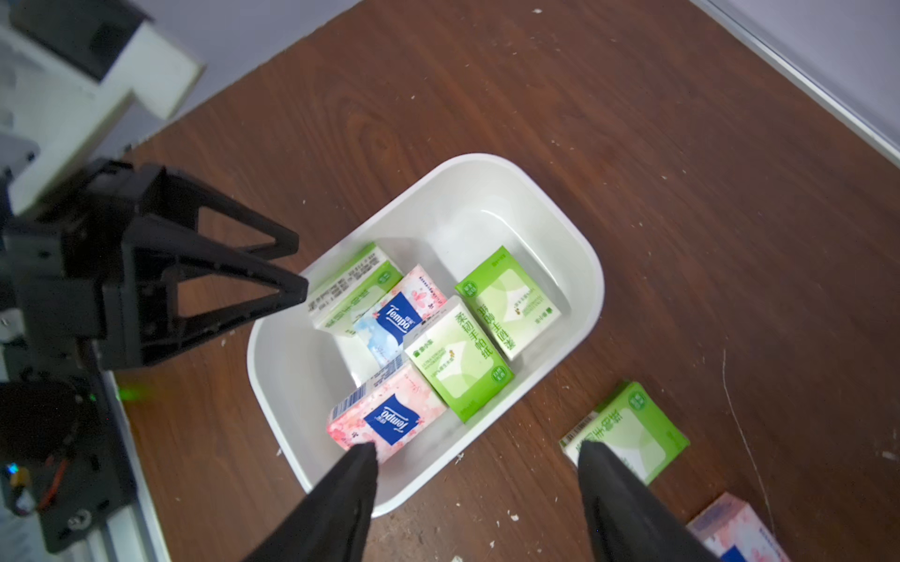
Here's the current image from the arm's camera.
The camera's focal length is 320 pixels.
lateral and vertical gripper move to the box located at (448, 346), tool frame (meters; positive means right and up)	[-0.014, -0.057]
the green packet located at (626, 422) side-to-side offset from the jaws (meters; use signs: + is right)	+0.117
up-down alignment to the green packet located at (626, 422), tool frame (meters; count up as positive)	-0.101
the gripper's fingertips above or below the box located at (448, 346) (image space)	below
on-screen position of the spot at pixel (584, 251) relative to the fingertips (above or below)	above
